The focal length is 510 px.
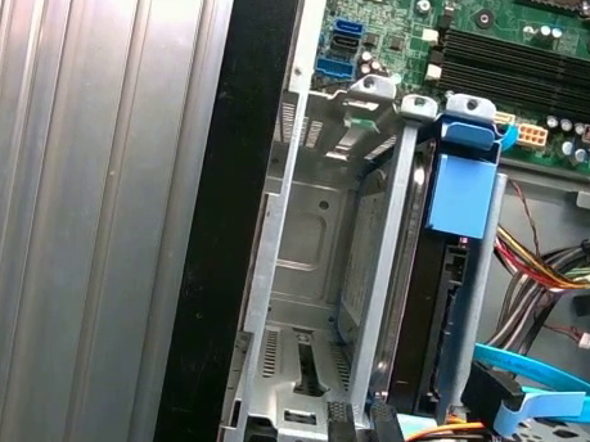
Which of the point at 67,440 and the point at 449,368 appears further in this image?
the point at 67,440

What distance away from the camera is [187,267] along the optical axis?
15.5 centimetres

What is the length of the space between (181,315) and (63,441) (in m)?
0.24

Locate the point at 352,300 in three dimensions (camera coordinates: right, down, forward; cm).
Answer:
(3.0, 4.1, 26.3)

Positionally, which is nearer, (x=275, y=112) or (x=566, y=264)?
(x=275, y=112)

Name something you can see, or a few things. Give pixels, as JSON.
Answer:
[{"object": "blue data cable", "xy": [546, 402]}]

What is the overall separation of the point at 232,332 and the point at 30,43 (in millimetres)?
268

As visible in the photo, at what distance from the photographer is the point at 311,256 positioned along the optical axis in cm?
33.0

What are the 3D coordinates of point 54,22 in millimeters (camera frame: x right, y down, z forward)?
(-150, -124, 327)

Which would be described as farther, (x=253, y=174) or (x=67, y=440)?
(x=67, y=440)

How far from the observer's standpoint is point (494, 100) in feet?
1.02

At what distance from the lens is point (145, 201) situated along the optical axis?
1.085ft

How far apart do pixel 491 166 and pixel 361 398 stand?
9.3cm

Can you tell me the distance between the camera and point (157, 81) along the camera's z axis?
0.33m

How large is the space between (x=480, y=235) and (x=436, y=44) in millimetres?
169

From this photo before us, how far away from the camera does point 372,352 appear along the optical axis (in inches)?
6.95

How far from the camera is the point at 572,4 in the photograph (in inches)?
12.27

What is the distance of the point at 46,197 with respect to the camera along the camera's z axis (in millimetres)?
330
